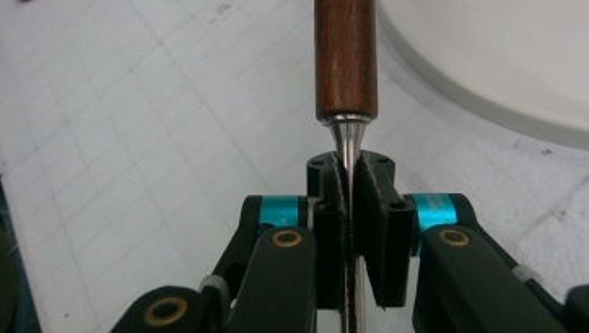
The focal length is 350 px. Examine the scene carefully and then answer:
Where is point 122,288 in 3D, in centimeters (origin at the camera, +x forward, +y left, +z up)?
(15.8, 7.6, -5.4)

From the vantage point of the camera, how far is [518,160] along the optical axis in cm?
12.2

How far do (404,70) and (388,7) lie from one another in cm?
2.9

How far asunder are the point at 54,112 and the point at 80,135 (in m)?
0.032

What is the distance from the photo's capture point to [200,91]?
0.606ft

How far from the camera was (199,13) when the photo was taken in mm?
207

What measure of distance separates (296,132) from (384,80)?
44 mm

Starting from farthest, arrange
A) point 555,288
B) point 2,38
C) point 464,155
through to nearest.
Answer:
1. point 2,38
2. point 464,155
3. point 555,288

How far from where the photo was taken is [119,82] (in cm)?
20.9

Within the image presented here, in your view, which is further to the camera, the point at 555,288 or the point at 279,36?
the point at 279,36

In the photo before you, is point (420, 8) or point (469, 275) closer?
point (469, 275)

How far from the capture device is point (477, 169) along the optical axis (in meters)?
0.126

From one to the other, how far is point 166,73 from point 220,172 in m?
0.074

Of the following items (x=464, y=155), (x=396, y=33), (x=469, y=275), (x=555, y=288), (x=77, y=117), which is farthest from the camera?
(x=77, y=117)

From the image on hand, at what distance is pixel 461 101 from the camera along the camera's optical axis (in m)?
0.134

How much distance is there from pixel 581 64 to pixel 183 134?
0.167 metres

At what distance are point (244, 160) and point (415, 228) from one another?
0.101m

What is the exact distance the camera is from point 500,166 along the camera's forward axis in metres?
0.124

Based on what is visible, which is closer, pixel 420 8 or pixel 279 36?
pixel 420 8

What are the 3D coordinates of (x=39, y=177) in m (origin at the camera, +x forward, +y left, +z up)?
(0.202, 0.141, -0.006)

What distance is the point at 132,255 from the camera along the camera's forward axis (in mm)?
163

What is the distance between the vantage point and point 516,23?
0.130 m

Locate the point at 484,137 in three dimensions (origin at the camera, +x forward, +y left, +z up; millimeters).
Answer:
(129, -71, 11)
